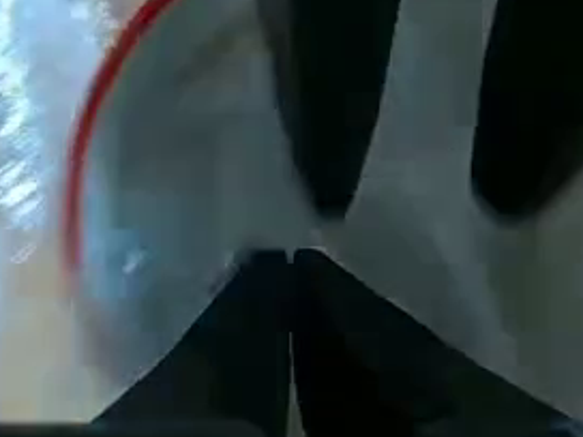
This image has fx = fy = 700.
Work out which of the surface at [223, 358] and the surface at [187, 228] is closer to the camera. surface at [223, 358]
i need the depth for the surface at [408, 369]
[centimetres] 6.9
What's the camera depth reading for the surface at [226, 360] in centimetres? 6.9
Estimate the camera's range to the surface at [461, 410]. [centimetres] 6.2
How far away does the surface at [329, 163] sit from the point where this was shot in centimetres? 8.2
